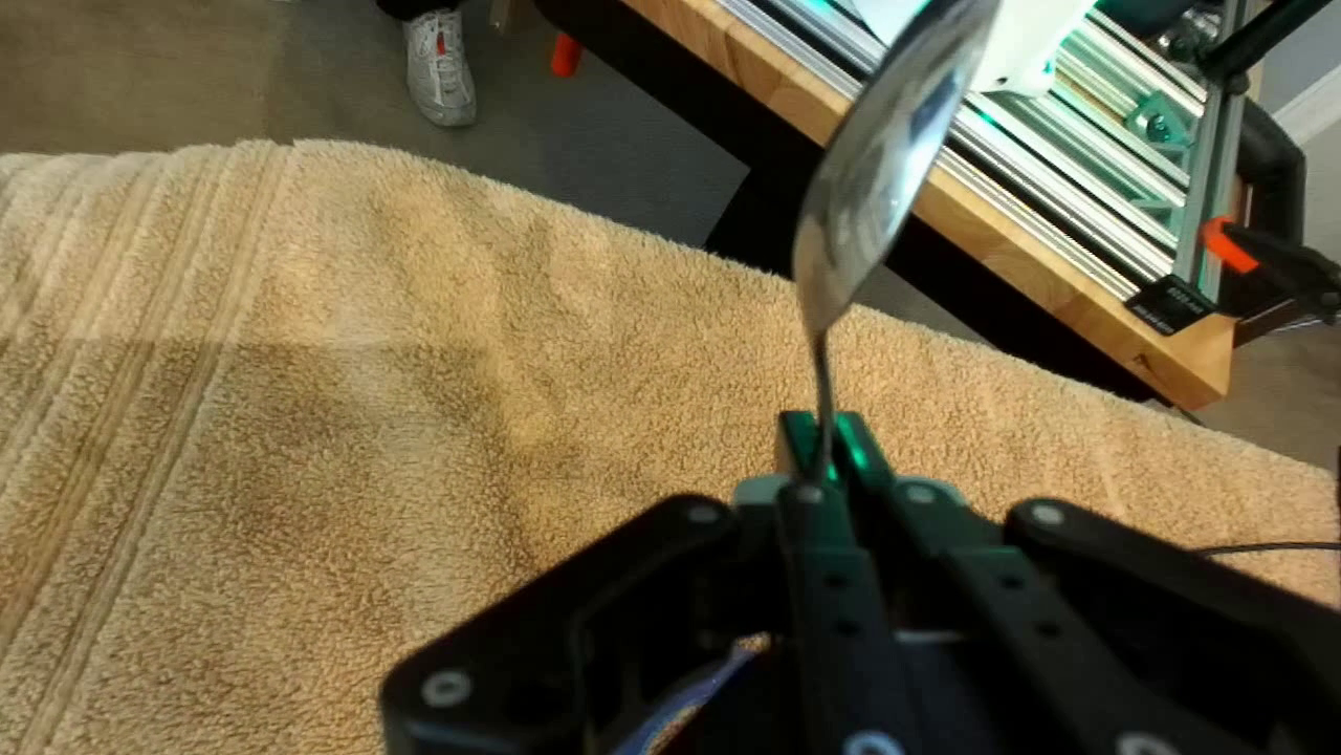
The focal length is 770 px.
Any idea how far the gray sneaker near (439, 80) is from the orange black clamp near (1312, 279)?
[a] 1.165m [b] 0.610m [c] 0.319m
[a] 1.165m
